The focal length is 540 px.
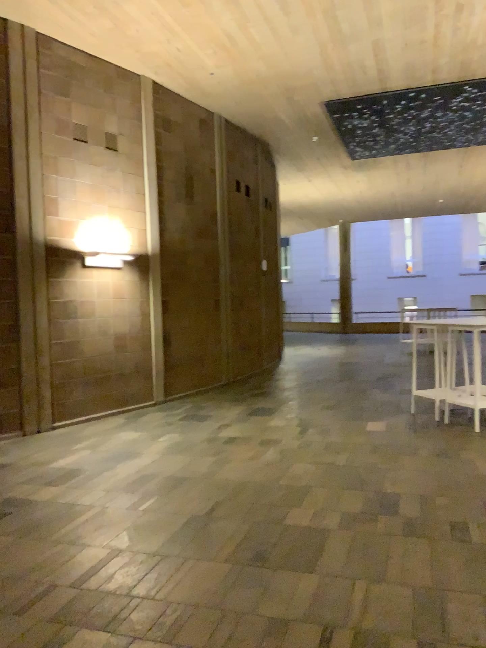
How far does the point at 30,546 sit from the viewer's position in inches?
131

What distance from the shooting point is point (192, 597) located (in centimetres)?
268

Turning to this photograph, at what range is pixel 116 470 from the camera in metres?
4.71

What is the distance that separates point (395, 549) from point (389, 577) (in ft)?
1.05

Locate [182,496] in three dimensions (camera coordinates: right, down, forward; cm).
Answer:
(-45, 135, 406)

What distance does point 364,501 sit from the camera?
12.6 feet

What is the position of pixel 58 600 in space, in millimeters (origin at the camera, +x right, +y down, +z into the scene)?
(-920, 1417, 2705)

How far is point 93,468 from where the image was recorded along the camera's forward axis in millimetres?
4809

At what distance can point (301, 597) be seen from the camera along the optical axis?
8.68 ft

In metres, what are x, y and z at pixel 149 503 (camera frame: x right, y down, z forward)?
(-0.67, 1.36, 3.93)

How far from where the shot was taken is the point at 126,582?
285 centimetres

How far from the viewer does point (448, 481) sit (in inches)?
165

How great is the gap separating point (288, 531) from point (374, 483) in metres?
1.09

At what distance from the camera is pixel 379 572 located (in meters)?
2.86
